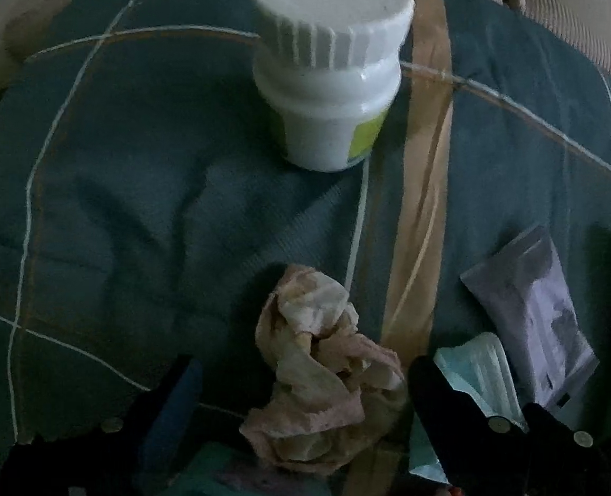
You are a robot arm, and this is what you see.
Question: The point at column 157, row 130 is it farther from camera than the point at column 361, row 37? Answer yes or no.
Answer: yes

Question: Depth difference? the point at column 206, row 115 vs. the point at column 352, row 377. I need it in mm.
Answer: That's about 36 millimetres.

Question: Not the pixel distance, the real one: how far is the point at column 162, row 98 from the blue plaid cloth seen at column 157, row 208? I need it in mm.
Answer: It comes to 71 millimetres.

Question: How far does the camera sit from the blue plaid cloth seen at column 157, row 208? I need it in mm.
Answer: 157 millimetres from the camera.

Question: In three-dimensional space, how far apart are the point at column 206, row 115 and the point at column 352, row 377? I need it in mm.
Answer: That's roughly 154 millimetres.

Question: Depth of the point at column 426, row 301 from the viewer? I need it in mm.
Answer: 152 millimetres from the camera.

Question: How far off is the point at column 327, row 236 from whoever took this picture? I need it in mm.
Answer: Roughly 158 millimetres from the viewpoint.

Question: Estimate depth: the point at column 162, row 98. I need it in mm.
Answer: 166 millimetres or so.

